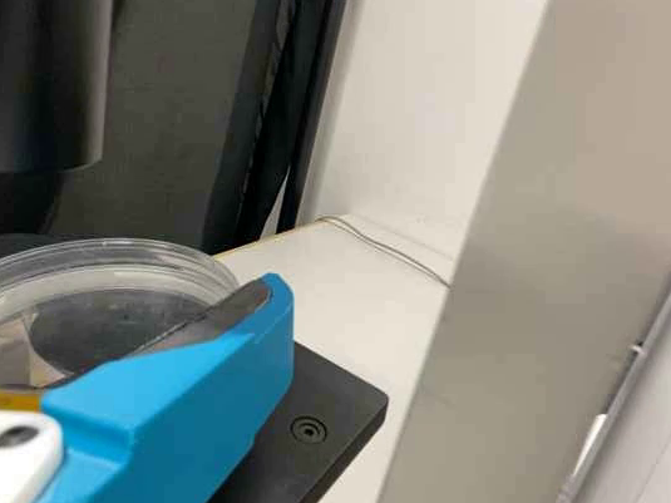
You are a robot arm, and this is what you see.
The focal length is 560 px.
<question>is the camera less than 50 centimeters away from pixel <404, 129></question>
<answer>No.</answer>
